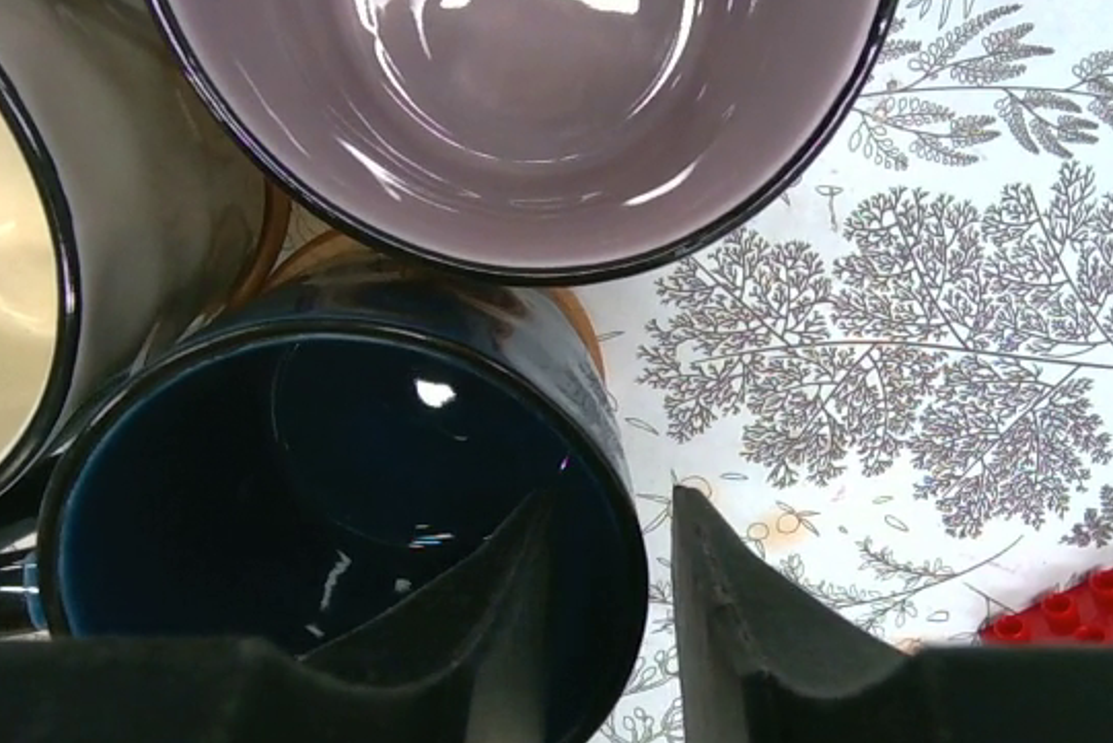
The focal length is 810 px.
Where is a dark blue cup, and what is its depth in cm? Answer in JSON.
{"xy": [328, 445], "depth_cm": 18.6}
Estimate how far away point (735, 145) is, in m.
0.111
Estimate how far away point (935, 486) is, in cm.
23.4
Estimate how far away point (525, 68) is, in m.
0.173
